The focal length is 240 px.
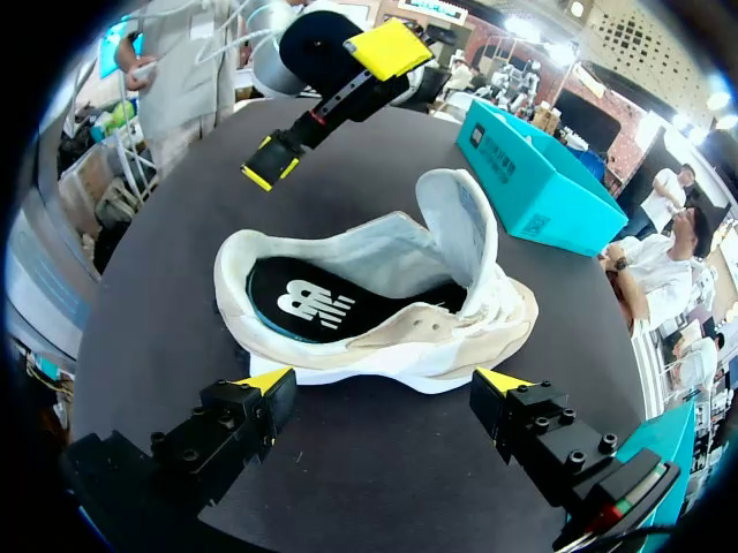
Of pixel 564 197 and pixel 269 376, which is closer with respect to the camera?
pixel 269 376

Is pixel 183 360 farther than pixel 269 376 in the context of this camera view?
Yes

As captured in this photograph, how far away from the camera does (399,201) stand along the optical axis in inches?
13.72

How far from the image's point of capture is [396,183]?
373 millimetres

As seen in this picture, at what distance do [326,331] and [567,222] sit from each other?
1.393 ft

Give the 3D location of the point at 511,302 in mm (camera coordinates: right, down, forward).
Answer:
(100, 15, 174)

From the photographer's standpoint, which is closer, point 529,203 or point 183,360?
point 183,360

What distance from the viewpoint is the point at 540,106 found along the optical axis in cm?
305.1

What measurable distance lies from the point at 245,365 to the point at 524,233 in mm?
432

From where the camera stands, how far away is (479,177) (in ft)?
1.477

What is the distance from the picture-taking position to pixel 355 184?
35.0cm

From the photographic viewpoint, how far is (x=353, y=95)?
13.4cm

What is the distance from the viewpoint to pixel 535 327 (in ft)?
0.890

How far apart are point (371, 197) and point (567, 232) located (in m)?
0.361

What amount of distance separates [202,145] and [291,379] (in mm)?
576

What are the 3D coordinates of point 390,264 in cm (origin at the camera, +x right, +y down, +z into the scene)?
(0.4, -1.4, 17.9)

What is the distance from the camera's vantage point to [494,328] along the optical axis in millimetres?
172

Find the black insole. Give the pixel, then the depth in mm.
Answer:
(306, 302), 152 mm
